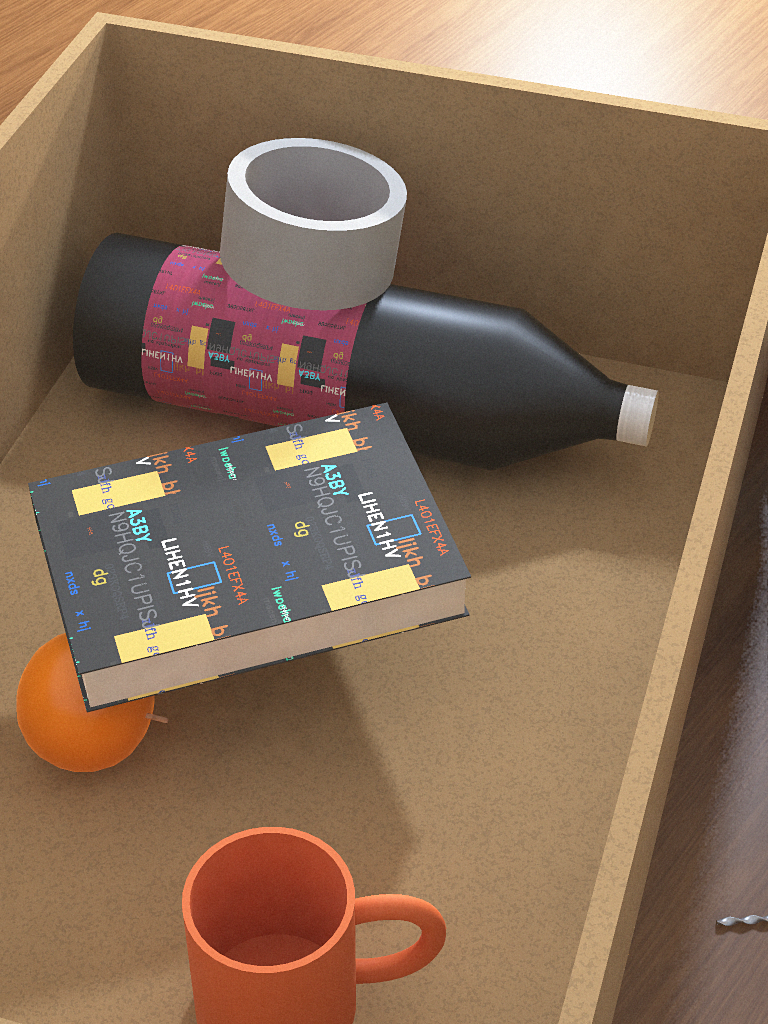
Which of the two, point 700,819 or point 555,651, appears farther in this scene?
point 555,651

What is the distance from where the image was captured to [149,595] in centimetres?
79.6

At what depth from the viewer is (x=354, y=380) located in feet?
3.11

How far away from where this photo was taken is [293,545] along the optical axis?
0.82 metres

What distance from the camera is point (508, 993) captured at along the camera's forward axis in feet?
2.49

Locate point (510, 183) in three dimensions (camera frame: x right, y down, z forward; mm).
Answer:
(70, -181, 1000)

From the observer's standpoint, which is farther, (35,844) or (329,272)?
(329,272)

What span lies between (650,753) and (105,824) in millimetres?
290

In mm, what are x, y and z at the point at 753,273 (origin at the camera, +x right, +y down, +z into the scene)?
(202, -130, 993)

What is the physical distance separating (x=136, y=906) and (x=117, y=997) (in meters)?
0.04

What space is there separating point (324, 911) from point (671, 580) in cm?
28.3

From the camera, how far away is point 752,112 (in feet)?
4.14

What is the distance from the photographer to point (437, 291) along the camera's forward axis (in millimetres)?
1066

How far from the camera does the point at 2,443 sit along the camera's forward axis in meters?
0.99

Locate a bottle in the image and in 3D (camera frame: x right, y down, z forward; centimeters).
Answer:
[344,359], at (-2.1, -7.9, 94.7)

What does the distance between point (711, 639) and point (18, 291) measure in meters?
0.41

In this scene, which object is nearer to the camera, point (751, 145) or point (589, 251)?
point (751, 145)

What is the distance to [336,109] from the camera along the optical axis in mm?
1002
